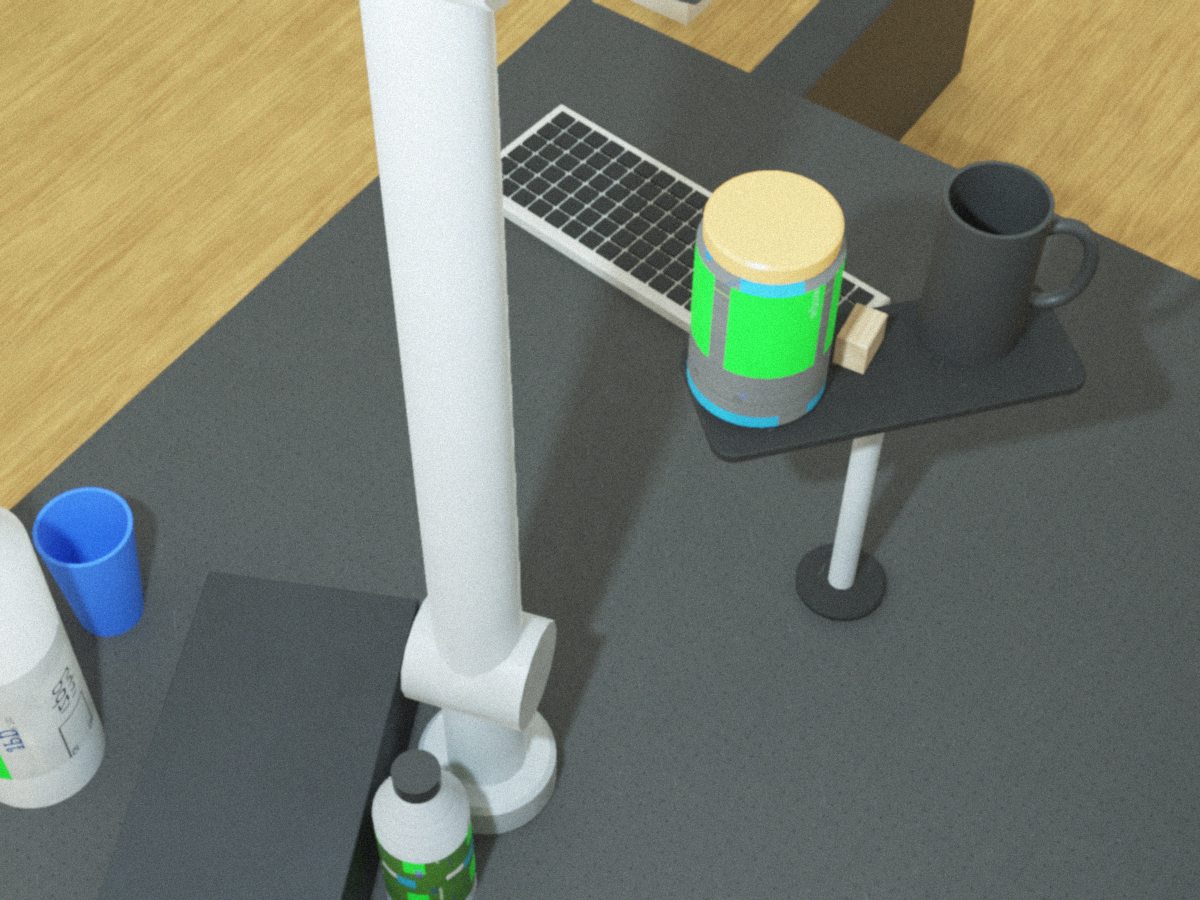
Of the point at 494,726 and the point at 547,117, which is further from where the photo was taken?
the point at 547,117

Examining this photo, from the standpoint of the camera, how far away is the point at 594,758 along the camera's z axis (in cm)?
132.6

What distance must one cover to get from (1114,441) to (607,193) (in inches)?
18.52

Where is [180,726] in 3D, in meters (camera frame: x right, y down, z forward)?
(-0.269, 0.177, 1.232)

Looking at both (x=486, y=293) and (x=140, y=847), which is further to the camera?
(x=140, y=847)

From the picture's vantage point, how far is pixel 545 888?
4.155 feet

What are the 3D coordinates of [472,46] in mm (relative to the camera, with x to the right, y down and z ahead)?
(-52, -164, 782)

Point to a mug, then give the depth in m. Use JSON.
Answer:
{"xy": [991, 268], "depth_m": 1.149}

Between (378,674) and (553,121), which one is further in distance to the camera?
(553,121)

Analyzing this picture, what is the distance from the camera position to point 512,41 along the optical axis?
2879 millimetres

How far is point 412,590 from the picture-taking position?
1410mm

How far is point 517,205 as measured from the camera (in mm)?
1634

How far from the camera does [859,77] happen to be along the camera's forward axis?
8.112 feet

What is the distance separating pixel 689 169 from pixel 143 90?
1.375 m

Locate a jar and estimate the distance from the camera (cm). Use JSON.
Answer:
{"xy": [765, 298], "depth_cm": 108.6}

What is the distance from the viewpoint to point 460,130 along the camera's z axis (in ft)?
2.667

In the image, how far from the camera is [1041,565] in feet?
4.687

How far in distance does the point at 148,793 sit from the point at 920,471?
631mm

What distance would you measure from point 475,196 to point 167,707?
1.743ft
